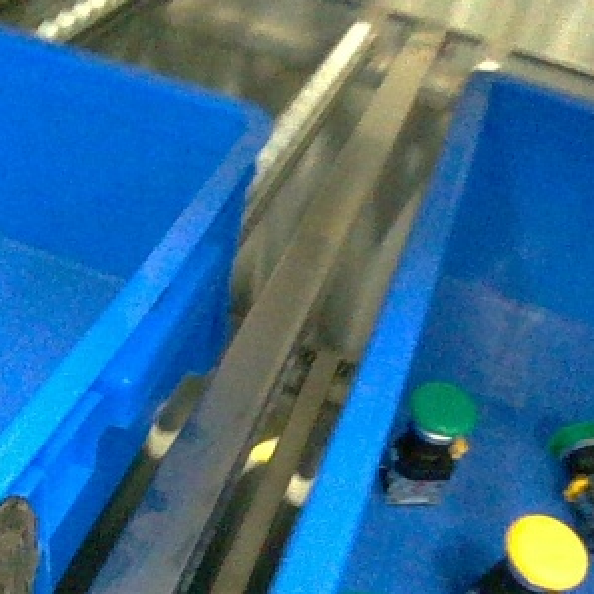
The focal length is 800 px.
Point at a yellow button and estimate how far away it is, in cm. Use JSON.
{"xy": [543, 553], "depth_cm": 38.6}
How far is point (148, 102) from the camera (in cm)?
47.7
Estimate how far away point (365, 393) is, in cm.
30.6
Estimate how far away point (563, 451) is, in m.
0.523
